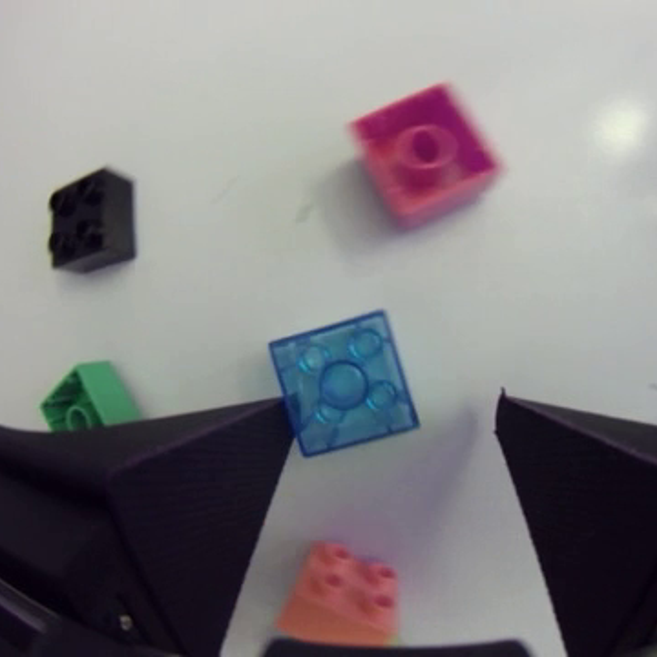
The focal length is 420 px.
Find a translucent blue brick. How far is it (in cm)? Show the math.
Location: (336, 362)
Endpoints: (327, 327), (360, 443)
Apparent size = sqrt((360 - 327)**2 + (443 - 327)**2) = 121 px
Real size ~ 3.2 cm
Distance from the camera = focal length * real size / apparent size = 420 * 3.2 / 121 = 11.1 cm
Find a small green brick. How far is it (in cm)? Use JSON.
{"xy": [90, 402], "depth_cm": 11.3}
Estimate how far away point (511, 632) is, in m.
0.116
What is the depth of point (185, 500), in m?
0.062
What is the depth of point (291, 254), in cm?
12.9
